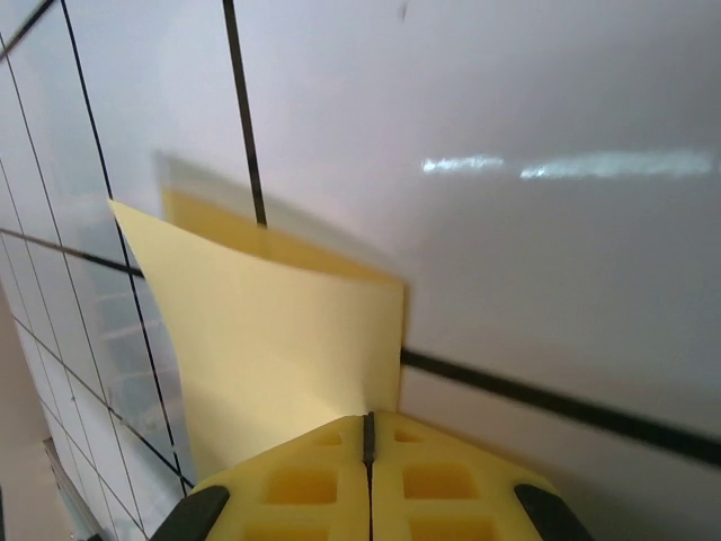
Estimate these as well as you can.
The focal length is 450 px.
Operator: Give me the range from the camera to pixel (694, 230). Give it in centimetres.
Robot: Around 4.8 centimetres.
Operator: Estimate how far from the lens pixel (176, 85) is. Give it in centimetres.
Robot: Depth: 11.5 centimetres.
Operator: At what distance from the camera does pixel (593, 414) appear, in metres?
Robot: 0.062 metres or so.
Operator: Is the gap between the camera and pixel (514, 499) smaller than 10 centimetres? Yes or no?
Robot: Yes
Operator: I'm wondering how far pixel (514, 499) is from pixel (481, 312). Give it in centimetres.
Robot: approx 2.7 centimetres
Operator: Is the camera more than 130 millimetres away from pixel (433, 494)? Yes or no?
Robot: No
